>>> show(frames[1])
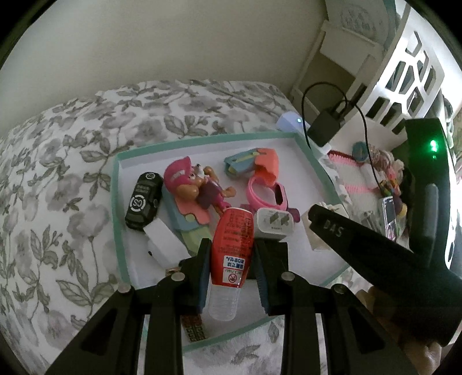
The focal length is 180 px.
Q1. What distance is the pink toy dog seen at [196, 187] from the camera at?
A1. 6.7 in

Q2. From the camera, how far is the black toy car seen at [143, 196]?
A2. 6.8 in

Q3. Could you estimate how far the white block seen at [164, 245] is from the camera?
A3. 5.4 in

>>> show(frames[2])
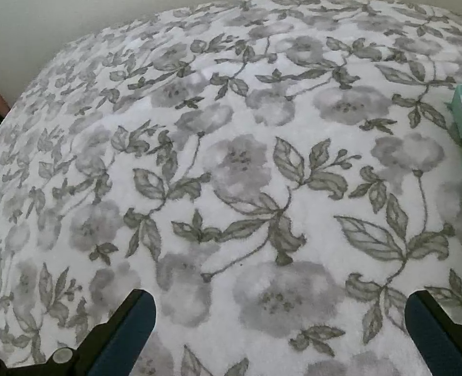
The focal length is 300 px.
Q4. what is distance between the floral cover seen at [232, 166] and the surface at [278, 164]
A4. 1.7 in

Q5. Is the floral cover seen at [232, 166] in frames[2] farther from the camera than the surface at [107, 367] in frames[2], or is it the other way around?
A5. the floral cover seen at [232, 166] in frames[2]

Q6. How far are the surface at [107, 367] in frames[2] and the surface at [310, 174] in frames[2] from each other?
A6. 8.5 in

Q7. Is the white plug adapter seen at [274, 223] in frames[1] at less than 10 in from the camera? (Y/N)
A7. Y

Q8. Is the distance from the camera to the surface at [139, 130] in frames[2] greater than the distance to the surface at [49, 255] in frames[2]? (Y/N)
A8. Y

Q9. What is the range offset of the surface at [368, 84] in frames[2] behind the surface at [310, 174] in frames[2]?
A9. 1.5 in

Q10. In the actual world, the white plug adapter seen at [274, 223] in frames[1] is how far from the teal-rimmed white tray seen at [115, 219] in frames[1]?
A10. 6.6 in

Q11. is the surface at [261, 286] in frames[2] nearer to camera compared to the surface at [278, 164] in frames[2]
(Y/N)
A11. Y

